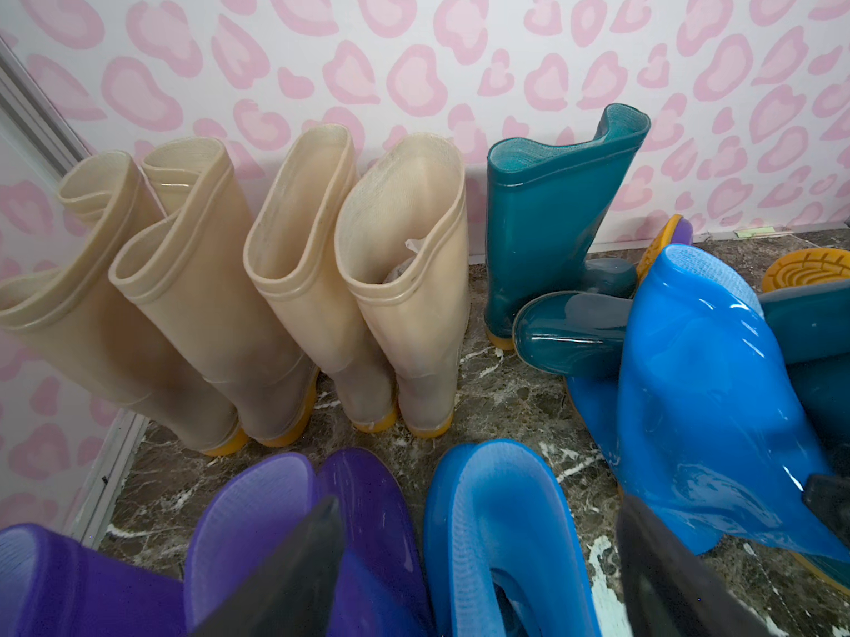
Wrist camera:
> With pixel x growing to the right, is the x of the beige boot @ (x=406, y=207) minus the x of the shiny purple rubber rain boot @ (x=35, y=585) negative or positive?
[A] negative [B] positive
B
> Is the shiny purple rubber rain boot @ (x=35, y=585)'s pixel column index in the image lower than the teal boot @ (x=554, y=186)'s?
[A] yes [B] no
A
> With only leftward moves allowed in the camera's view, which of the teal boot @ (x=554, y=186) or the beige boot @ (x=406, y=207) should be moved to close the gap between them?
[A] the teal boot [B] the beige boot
A
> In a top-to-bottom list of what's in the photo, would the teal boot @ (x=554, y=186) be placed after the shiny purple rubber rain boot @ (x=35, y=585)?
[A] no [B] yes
A
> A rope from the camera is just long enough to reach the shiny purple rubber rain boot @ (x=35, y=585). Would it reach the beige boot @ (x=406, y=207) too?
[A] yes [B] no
B
